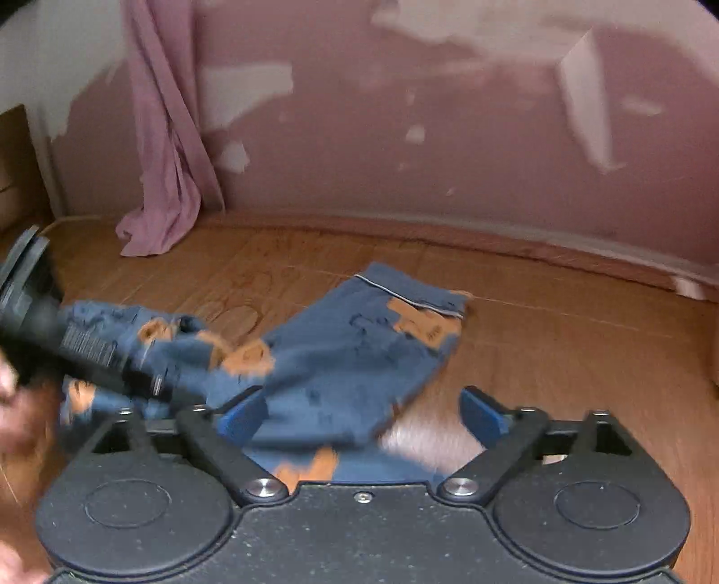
The distance from the pink wall near 449,148 to point 141,119 is 57.3cm.
Along the camera's viewing axis, the pink wall near 449,148 is 40.6cm out.
By my estimate, point 562,199 is 37.2cm from the camera.
The camera depth at point 437,116 is 38.7cm.
Point 141,119 has a depth from the camera of 46.9cm.
